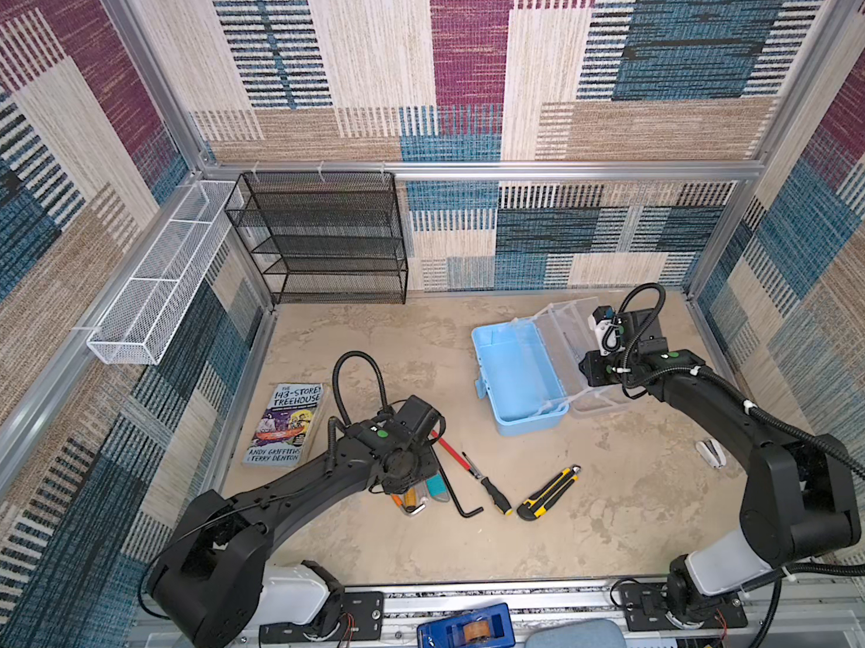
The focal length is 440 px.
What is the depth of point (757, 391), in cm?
102.1
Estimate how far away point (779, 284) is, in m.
0.935
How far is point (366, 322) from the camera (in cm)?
117.9
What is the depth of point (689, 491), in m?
0.883
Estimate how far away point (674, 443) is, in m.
0.947
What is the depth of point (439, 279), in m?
1.237
